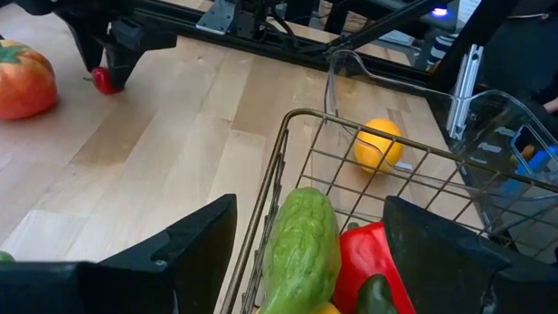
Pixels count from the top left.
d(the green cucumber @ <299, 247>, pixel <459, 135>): 38.9 cm
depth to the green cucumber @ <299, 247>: 17.2 cm
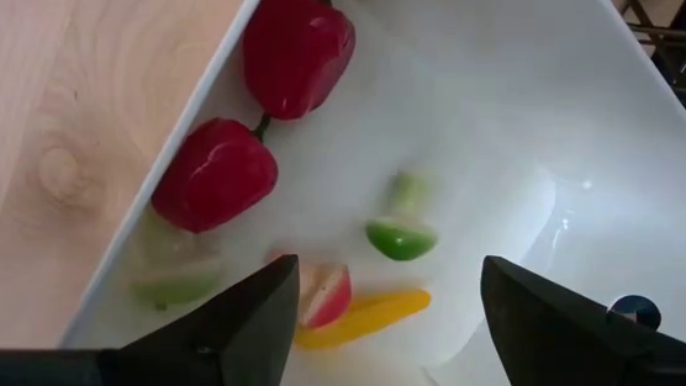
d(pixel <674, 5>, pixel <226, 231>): 23.6 cm
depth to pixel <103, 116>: 12.1 cm
